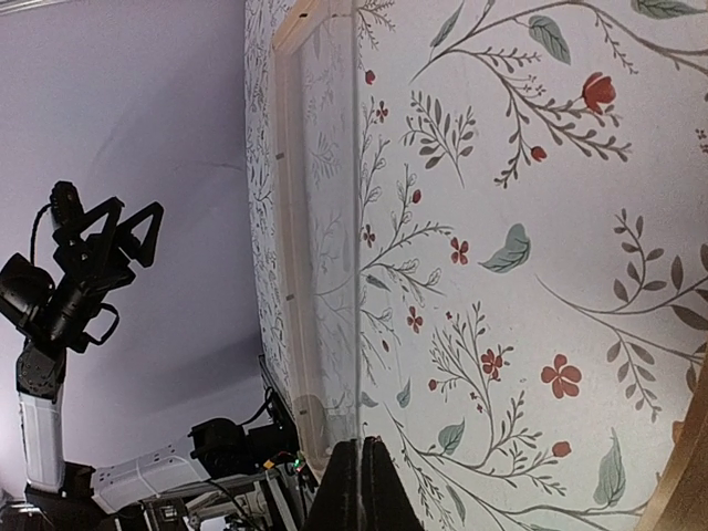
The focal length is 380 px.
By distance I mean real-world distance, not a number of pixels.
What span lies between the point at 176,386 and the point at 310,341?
448mm

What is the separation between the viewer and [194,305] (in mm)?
648

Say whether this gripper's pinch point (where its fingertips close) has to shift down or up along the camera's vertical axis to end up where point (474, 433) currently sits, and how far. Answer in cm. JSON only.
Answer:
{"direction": "down", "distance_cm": 2.8}

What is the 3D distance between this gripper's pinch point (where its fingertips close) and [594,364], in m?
0.08

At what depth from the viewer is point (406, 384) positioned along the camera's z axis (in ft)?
0.70

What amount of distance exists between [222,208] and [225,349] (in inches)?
10.60

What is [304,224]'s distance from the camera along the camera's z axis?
34.1 centimetres

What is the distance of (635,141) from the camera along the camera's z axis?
0.08 meters

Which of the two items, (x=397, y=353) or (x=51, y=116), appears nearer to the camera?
(x=397, y=353)

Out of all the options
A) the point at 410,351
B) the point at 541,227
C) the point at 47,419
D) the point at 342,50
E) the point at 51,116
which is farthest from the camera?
the point at 51,116

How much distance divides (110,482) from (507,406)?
1.844 feet

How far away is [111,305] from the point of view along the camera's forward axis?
0.57m

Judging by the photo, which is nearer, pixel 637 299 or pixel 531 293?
pixel 637 299

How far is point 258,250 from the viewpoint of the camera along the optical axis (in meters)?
0.58

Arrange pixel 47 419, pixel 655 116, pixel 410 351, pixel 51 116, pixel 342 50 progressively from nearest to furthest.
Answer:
1. pixel 655 116
2. pixel 410 351
3. pixel 342 50
4. pixel 47 419
5. pixel 51 116

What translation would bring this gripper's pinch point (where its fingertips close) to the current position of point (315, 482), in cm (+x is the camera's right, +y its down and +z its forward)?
(-5.6, 24.8, 36.2)

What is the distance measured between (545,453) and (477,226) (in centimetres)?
9.5

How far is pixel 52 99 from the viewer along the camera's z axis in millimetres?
455

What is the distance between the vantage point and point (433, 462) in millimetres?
195

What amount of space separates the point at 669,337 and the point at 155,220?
471 millimetres

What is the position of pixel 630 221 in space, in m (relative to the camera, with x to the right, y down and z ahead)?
(0.076, -0.012, 0.086)

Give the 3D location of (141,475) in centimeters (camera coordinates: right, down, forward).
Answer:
(-30.7, 30.3, 42.0)

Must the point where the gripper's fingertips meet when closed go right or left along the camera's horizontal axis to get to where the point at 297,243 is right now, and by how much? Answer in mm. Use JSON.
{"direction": "left", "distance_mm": 58}

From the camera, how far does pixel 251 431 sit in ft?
1.71

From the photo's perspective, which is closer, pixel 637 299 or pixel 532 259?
pixel 637 299

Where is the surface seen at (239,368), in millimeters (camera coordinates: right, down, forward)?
(-234, 212, 713)

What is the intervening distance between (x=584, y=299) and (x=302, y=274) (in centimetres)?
28.6
